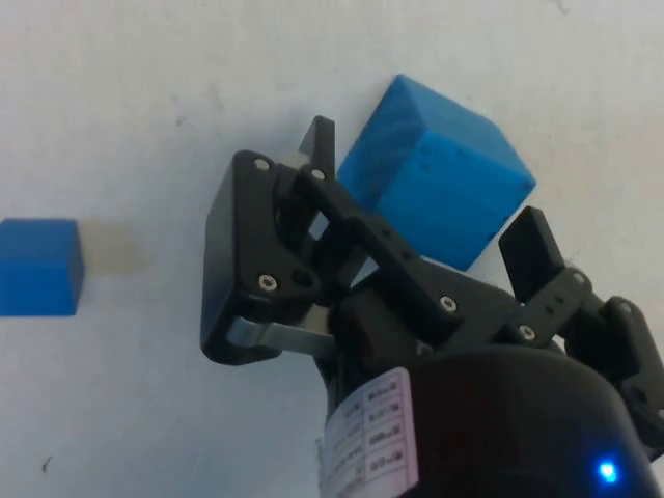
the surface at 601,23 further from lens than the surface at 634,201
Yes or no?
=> No
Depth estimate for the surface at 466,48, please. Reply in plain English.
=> It's roughly 0.241m from the lens.
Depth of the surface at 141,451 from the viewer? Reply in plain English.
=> It's 0.361m away.
